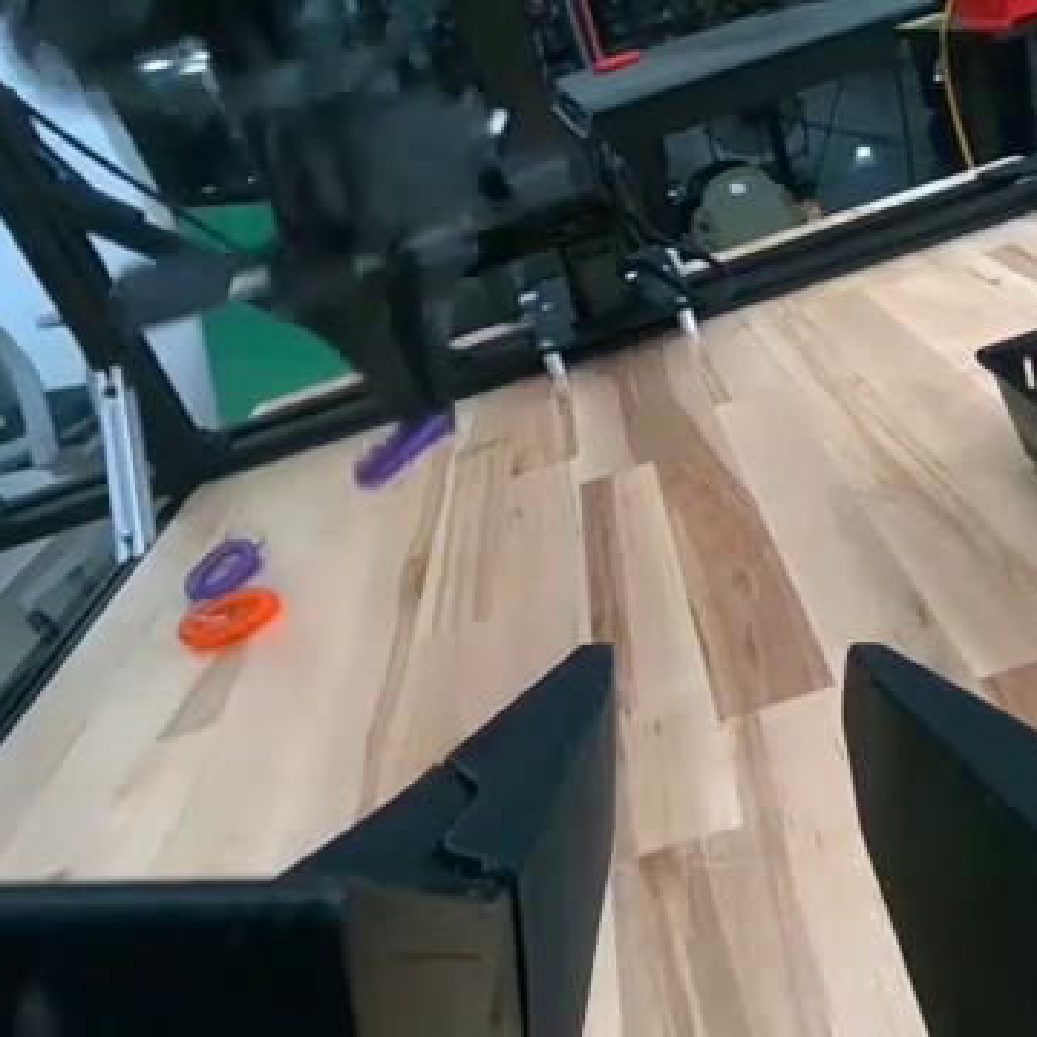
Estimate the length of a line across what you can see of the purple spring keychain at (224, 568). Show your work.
Real size ~ 4.7 cm
Endpoints: (189, 595), (256, 545)
Size in pixels = sqrt((256 - 189)**2 + (595 - 545)**2) = 84 px
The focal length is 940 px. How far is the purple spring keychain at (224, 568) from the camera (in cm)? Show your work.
Distance from the camera = focal length * real size / size in pixels = 940 * 4.7 / 84 = 52.6 cm
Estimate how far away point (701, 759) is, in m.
0.320
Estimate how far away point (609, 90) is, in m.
1.133
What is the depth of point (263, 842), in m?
0.350
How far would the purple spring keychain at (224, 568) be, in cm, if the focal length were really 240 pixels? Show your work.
Distance from the camera = focal length * real size / size in pixels = 240 * 4.7 / 84 = 13.4 cm
